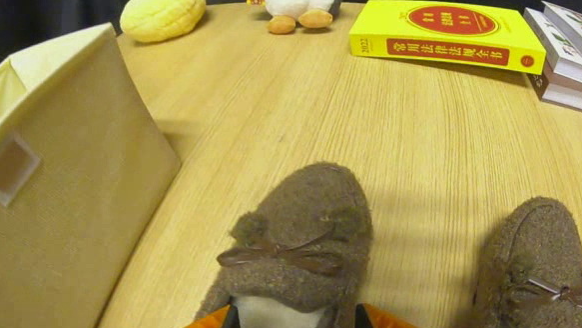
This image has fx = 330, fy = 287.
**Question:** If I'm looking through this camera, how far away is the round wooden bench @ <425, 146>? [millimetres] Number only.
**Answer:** 301

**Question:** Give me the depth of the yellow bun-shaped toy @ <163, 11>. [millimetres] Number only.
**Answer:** 496

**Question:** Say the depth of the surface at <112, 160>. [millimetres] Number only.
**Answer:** 226

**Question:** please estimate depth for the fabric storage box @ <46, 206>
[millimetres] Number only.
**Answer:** 167

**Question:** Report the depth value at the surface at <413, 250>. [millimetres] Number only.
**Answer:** 226

